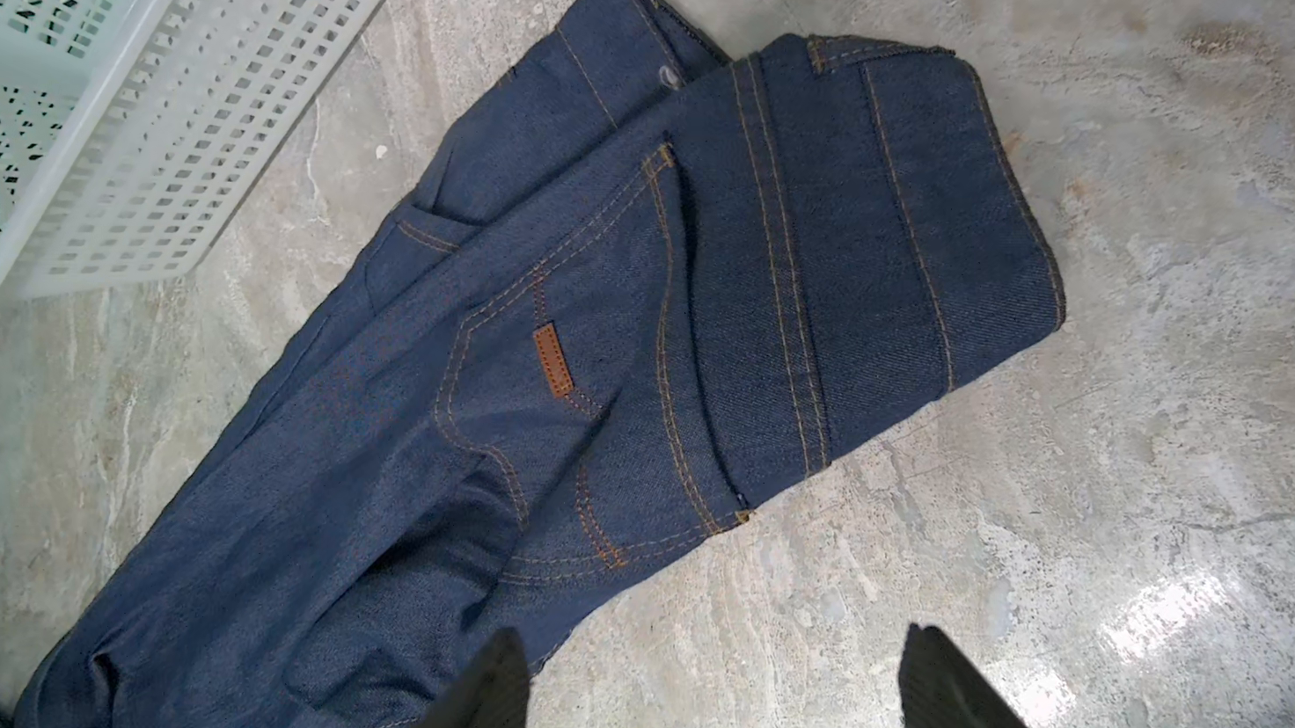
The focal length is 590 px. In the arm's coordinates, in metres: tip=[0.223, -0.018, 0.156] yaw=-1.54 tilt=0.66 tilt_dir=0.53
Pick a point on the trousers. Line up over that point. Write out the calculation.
Trousers: at (698, 258)
Spot straight below the gripper: (831, 504)
Error right in the picture ≈ -0.051 m
Error up in the picture ≈ 0.094 m
Picture right, in the arm's axes = (cos(yaw), sin(yaw)) = (cos(-1.54), sin(-1.54)) = (0.031, -1.000)
Picture up, in the arm's axes = (-sin(yaw), cos(yaw)) = (1.000, 0.031)
Move = error right * picture right + error up * picture up = -0.051 * (0.031, -1.000) + 0.094 * (1.000, 0.031) = (0.092, 0.054) m
Goal = tip + move = (0.223, -0.018) + (0.092, 0.054) = (0.315, 0.036) m
Length of the move = sqrt(0.092^2 + 0.054^2) = 0.107 m
Lined up already (within 0.02 m)? 0.107 >= 0.02, so no
